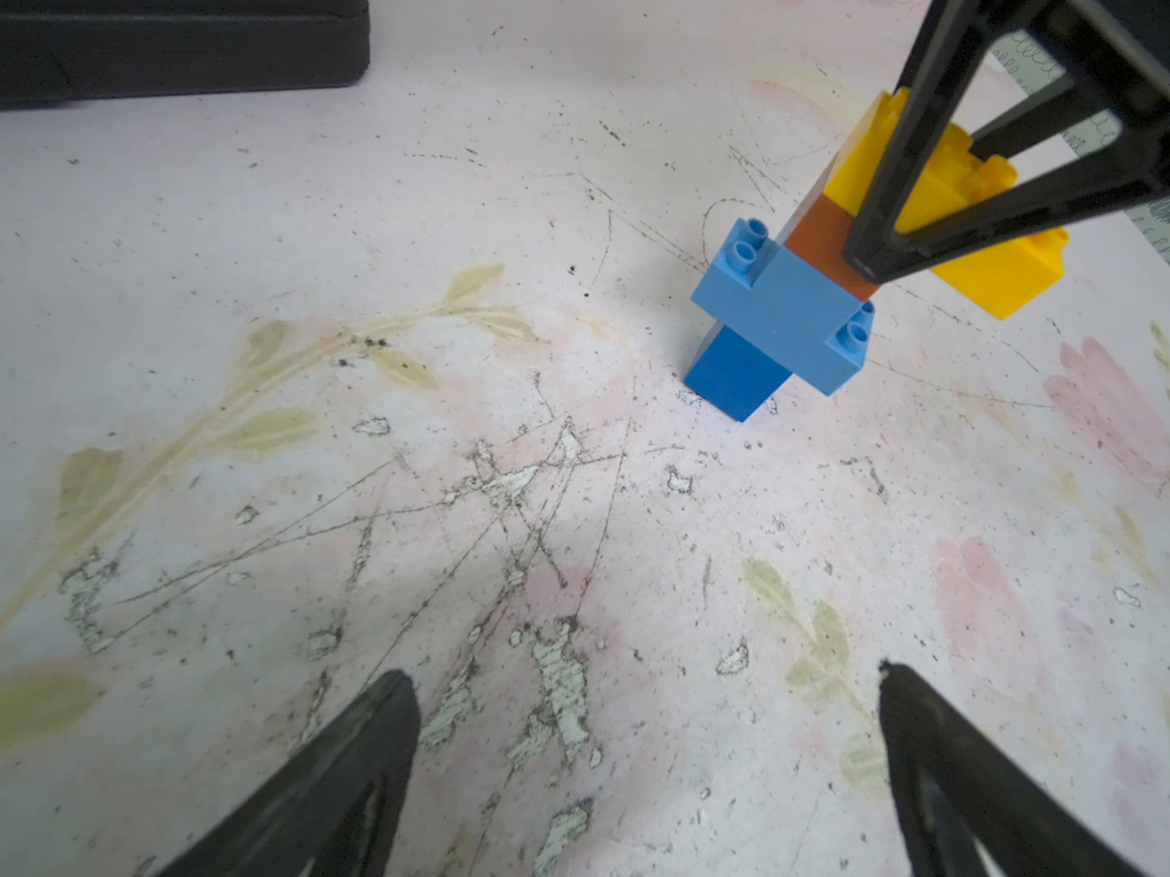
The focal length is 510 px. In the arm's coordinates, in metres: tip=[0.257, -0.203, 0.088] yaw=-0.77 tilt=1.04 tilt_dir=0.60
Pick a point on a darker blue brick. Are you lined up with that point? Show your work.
Darker blue brick: at (732, 372)
Spot straight below the gripper: (567, 713)
Error right in the picture ≈ 0.053 m
Error up in the picture ≈ 0.113 m
Picture right, in the arm's axes = (cos(yaw), sin(yaw)) = (cos(-0.77), sin(-0.77)) = (0.718, -0.696)
Picture up, in the arm's axes = (-sin(yaw), cos(yaw)) = (0.696, 0.718)
Move = error right · picture right + error up · picture up = 0.053 · (0.718, -0.696) + 0.113 · (0.696, 0.718) = (0.117, 0.044) m
Target = tip + move = (0.257, -0.203) + (0.117, 0.044) = (0.374, -0.159) m
Distance to move = √(0.117² + 0.044²) = 0.125 m
Lined up (within 0.02 m)? 0.125 ≥ 0.02, so no
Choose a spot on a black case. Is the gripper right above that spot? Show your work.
Black case: at (142, 37)
Spot straight below the gripper: (567, 713)
Error right in the picture ≈ -0.170 m
Error up in the picture ≈ 0.186 m
Picture right, in the arm's axes = (cos(yaw), sin(yaw)) = (cos(-0.77), sin(-0.77)) = (0.718, -0.696)
Picture up, in the arm's axes = (-sin(yaw), cos(yaw)) = (0.696, 0.718)
Move = error right · picture right + error up · picture up = -0.170 · (0.718, -0.696) + 0.186 · (0.696, 0.718) = (0.007, 0.252) m
Target = tip + move = (0.257, -0.203) + (0.007, 0.252) = (0.264, 0.049) m
Distance to move = √(0.007² + 0.252²) = 0.252 m
Lined up (within 0.02 m)? 0.252 ≥ 0.02, so no
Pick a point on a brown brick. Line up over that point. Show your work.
Brown brick: at (818, 242)
Spot straight below the gripper: (567, 713)
Error right in the picture ≈ 0.049 m
Error up in the picture ≈ 0.115 m
Picture right, in the arm's axes = (cos(yaw), sin(yaw)) = (cos(-0.77), sin(-0.77)) = (0.718, -0.696)
Picture up, in the arm's axes = (-sin(yaw), cos(yaw)) = (0.696, 0.718)
Move = error right · picture right + error up · picture up = 0.049 · (0.718, -0.696) + 0.115 · (0.696, 0.718) = (0.115, 0.048) m
Target = tip + move = (0.257, -0.203) + (0.115, 0.048) = (0.372, -0.155) m
Distance to move = √(0.115² + 0.048²) = 0.125 m
Lined up to begin with (within 0.02 m)? 0.125 ≥ 0.02, so no
